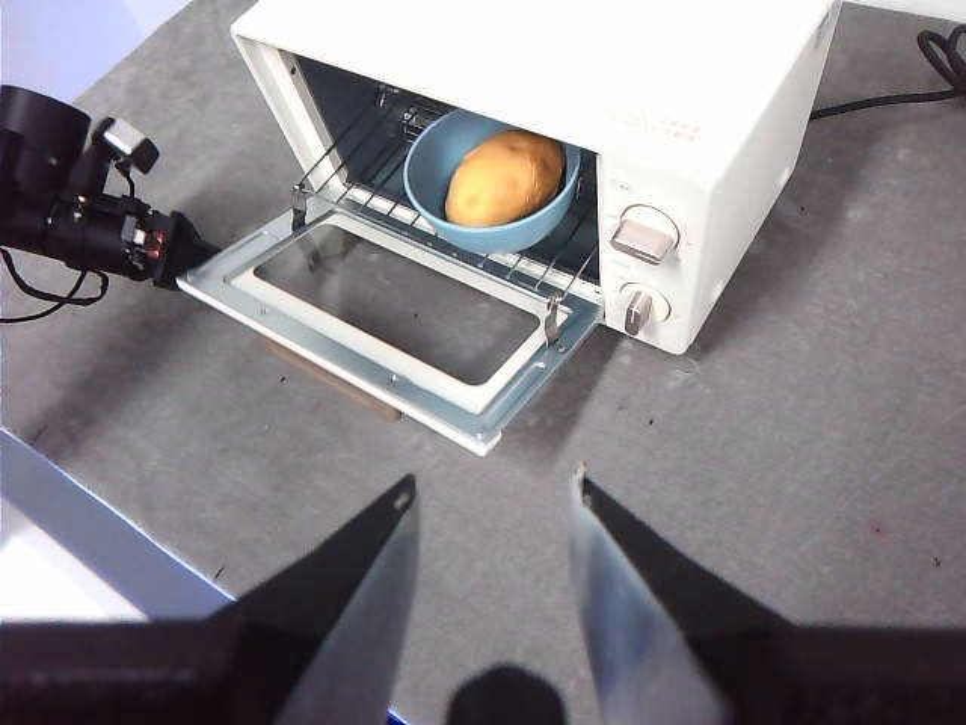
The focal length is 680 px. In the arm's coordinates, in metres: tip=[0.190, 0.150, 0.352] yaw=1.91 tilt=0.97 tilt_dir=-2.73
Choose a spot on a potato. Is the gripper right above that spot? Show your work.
Potato: pixel (501, 177)
Going straight down, the gripper lands at: (545, 717)
Gap right in the image ≈ -0.014 m
Gap up in the image ≈ 0.299 m
Image right, in the arm's axes = (cos(yaw), sin(yaw)) = (cos(1.91), sin(1.91)) = (-0.333, 0.943)
Image up, in the arm's axes = (-sin(yaw), cos(yaw)) = (-0.943, -0.333)
Move = gap right · image right + gap up · image up = -0.014 · (-0.333, 0.943) + 0.299 · (-0.943, -0.333) = (-0.277, -0.113) m
New position = tip + move = (0.190, 0.150) + (-0.277, -0.113) = (-0.087, 0.037) m
Distance to move = √((-0.277)² + (-0.113)²) = 0.299 m
Lined up (within 0.02 m)? 0.299 ≥ 0.02, so no
